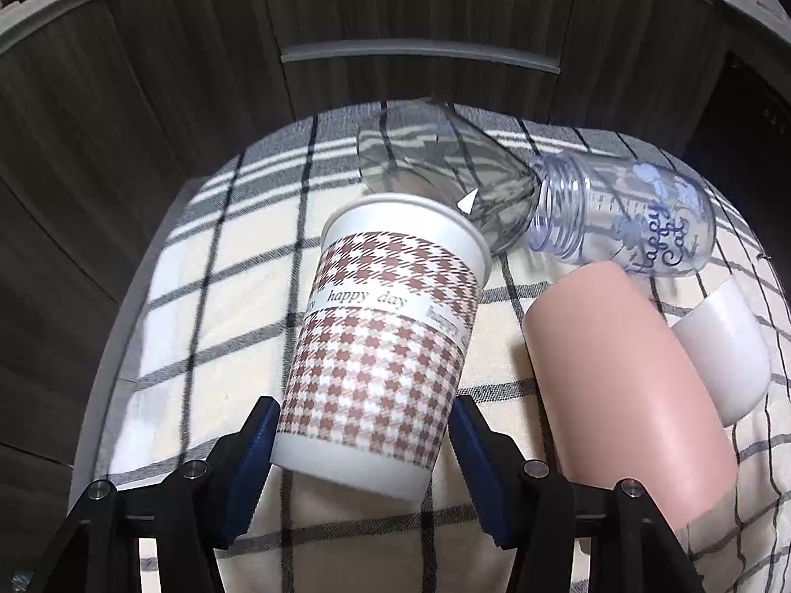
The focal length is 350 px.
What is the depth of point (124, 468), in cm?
14.2
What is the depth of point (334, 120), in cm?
27.8
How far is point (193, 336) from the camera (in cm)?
17.9
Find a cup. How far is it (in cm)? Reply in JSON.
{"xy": [403, 266], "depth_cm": 10.1}
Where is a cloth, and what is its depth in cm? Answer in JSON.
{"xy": [335, 574], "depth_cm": 11.6}
